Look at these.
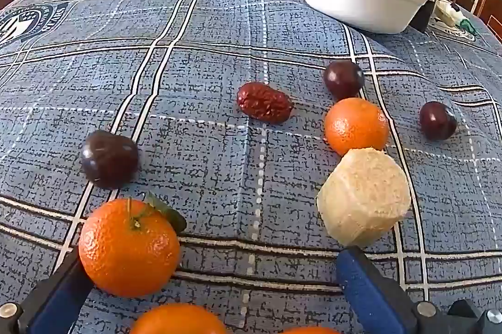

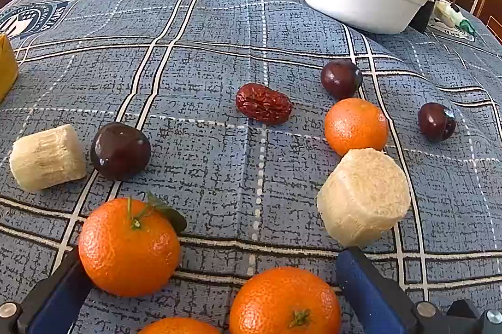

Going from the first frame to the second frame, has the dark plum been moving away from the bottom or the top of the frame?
the bottom
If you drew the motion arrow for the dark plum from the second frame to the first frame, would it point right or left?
left
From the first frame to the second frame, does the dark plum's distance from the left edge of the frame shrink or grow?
grow
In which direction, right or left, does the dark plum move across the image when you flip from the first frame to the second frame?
right
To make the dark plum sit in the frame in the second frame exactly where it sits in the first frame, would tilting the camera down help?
no
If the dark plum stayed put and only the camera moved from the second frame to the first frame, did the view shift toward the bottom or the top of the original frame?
the top
